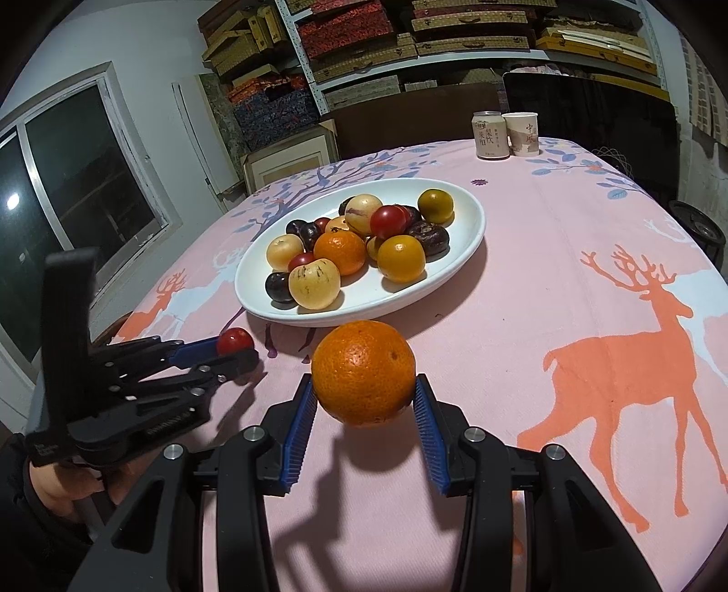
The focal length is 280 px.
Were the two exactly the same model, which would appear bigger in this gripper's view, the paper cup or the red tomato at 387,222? The red tomato.
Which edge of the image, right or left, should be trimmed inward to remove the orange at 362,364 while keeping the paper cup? Left.
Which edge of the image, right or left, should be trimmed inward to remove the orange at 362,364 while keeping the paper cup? Left.
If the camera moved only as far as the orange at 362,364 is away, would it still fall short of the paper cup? Yes.
